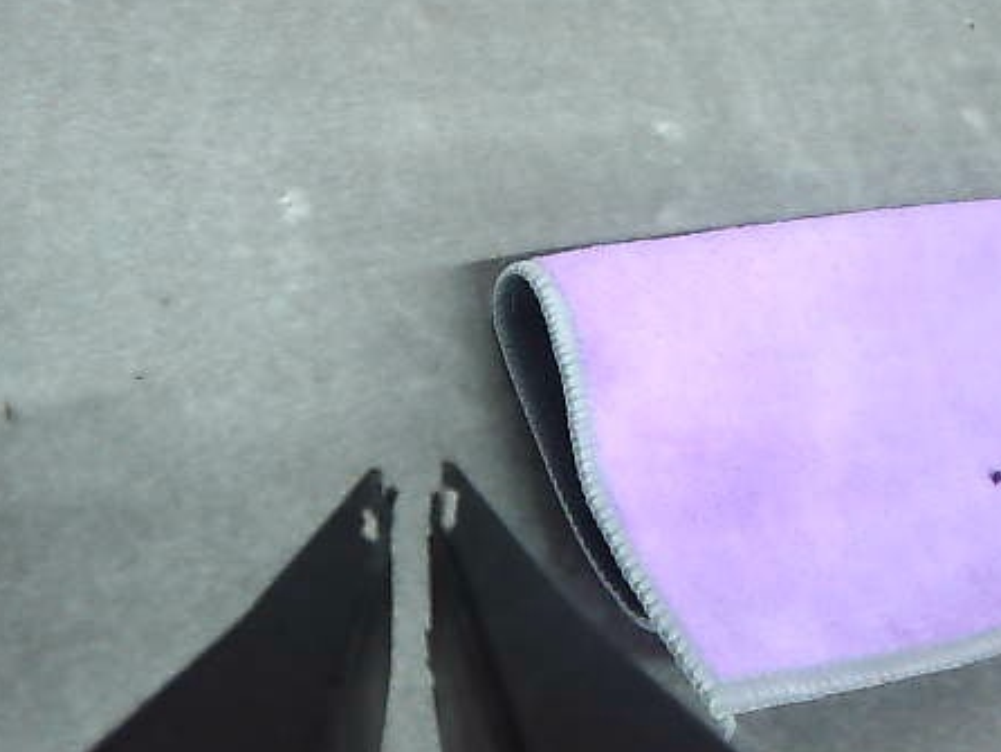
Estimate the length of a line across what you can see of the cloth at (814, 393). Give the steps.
Actual span ~ 12.5 cm
Opposite edges: (792, 223), (853, 688)
Span in pixels = sqrt((853 - 792)**2 + (688 - 223)**2) = 469 px
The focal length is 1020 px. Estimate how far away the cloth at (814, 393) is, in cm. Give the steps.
Distance = focal length * actual span / span in pixels = 1020 * 12.5 / 469 = 27.2 cm
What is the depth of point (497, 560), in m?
0.100
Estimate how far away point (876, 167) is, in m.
0.344
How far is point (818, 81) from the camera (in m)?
0.353
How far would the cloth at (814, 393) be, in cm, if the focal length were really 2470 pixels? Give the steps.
Distance = focal length * actual span / span in pixels = 2470 * 12.5 / 469 = 65.8 cm
